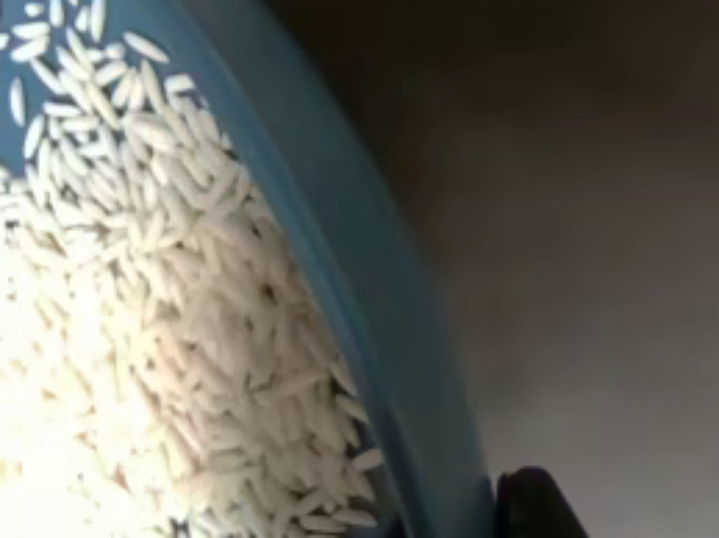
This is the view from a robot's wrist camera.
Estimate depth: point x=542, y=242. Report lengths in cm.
Somewhere near 22.2 centimetres.
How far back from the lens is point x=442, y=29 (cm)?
Point x=442, y=29 sits about 22.8 centimetres away.
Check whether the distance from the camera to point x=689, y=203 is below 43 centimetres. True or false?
true
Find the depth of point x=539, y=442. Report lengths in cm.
About 22.3 centimetres from the camera.
